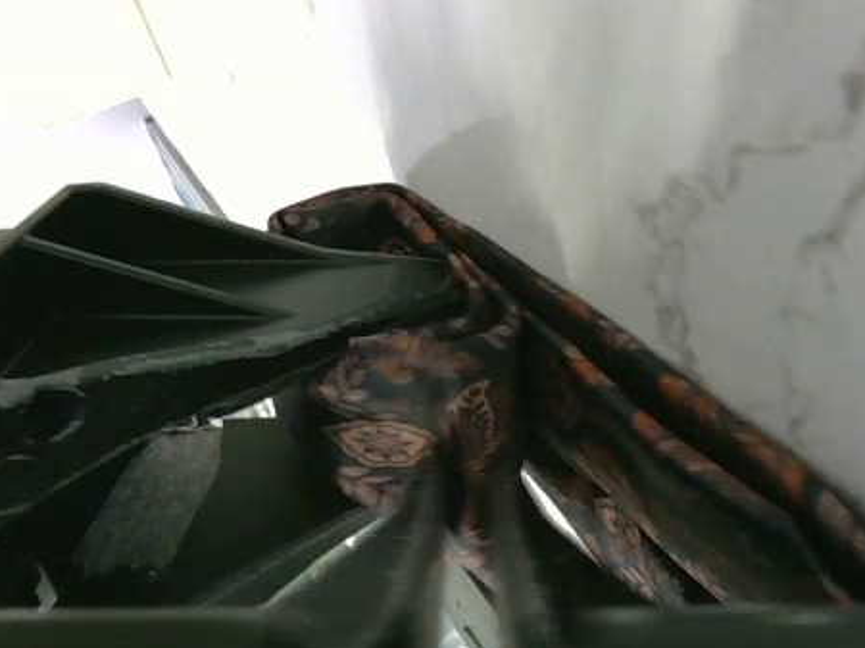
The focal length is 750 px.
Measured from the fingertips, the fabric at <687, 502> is 5 centimetres away.
